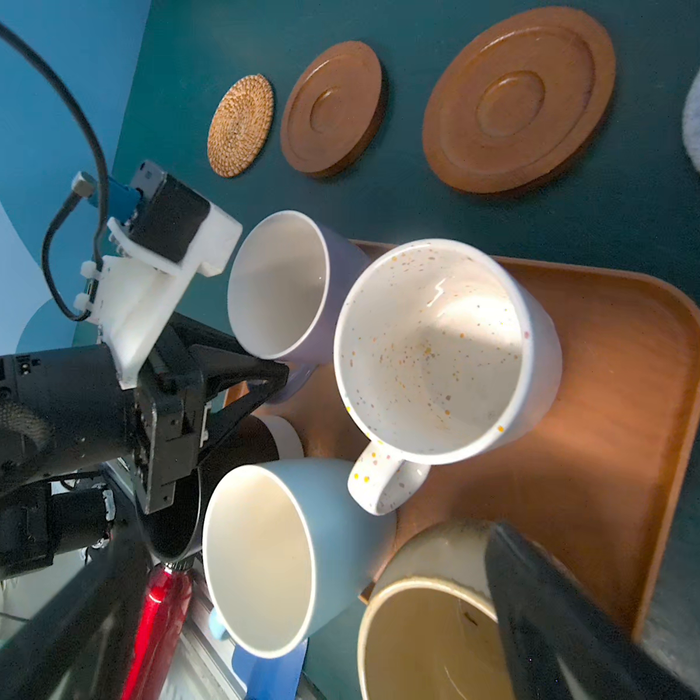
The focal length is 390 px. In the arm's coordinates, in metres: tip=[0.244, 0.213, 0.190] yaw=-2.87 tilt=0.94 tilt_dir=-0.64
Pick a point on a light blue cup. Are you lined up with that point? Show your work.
Light blue cup: at (293, 545)
Spot straight below the gripper: (496, 471)
Offset right in the picture ~ -0.117 m
Offset up in the picture ~ -0.047 m
Picture right, in the arm's axes = (cos(yaw), sin(yaw)) = (cos(-2.87), sin(-2.87)) = (-0.963, -0.268)
Picture up, in the arm's axes = (-sin(yaw), cos(yaw)) = (0.268, -0.963)
Move = offset right * picture right + offset up * picture up = -0.117 * (-0.963, -0.268) + (-0.047) * (0.268, -0.963) = (0.100, 0.077) m
New position = tip + move = (0.244, 0.213) + (0.100, 0.077) = (0.344, 0.290) m
Distance to move = sqrt(0.100**2 + 0.077**2) = 0.126 m
Lined up (within 0.02 m)? 0.126 >= 0.02, so no
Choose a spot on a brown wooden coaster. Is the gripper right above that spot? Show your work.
Brown wooden coaster: at (336, 103)
Spot straight below the gripper: (496, 471)
Offset right in the picture ~ -0.101 m
Offset up in the picture ~ 0.280 m
Picture right, in the arm's axes = (cos(yaw), sin(yaw)) = (cos(-2.87), sin(-2.87)) = (-0.963, -0.268)
Picture up, in the arm's axes = (-sin(yaw), cos(yaw)) = (0.268, -0.963)
Move = offset right * picture right + offset up * picture up = -0.101 * (-0.963, -0.268) + 0.280 * (0.268, -0.963) = (0.172, -0.243) m
New position = tip + move = (0.244, 0.213) + (0.172, -0.243) = (0.416, -0.030) m
Distance to move = sqrt(0.172**2 + (-0.243)**2) = 0.298 m
Lined up (within 0.02 m)? 0.298 >= 0.02, so no
